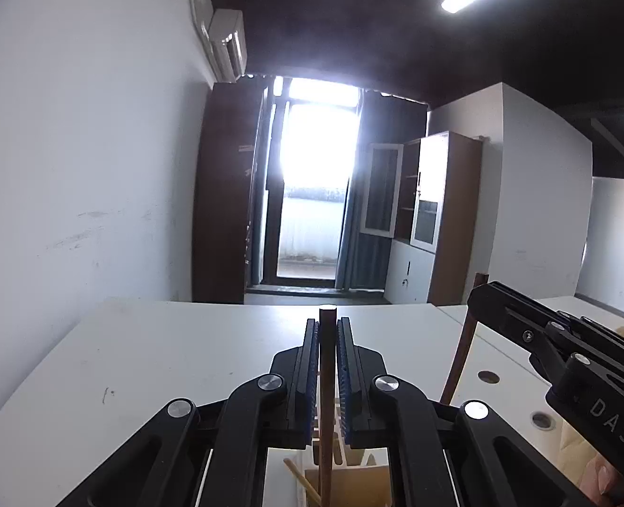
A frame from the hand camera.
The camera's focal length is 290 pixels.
Operator: Depth of the point at column 256, row 293 from the viewer?
Robot: 2.93 metres
Operator: For this photo, is the point at column 473, row 51 or the point at column 260, row 176 closer to the camera?
Robot: the point at column 473, row 51
Operator: Between the point at column 192, row 249 and the point at column 290, row 422, how far is it?
Robot: 2.21 metres
Operator: Determine whether the point at column 290, row 422 is positioned farther from the camera than the point at column 563, row 307. Reply YES or NO.
Robot: NO
Operator: Along the viewing direction, how far away is the point at column 423, row 227?
Robot: 2.37 metres
Operator: what is distance between the point at column 256, row 293 and the point at column 473, row 51
Robot: 3.20 metres
Operator: camera to the point at column 192, row 249 distance pls
Robot: 2.08 metres
